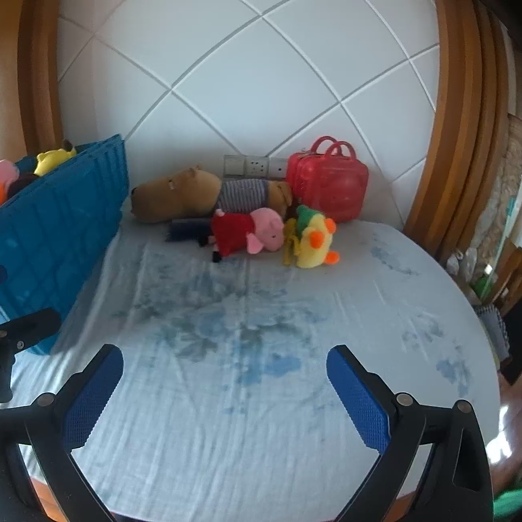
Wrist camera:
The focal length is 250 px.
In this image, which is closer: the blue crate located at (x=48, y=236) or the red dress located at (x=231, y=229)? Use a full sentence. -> Comparing how far the blue crate located at (x=48, y=236) and the red dress located at (x=231, y=229) are from the camera, the nearer is the blue crate.
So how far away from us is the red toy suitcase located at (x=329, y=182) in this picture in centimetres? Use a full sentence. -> The depth of the red toy suitcase located at (x=329, y=182) is 66.5 cm.
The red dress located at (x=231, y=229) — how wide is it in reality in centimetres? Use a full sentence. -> The span of the red dress located at (x=231, y=229) from edge to edge is 10.5 cm.
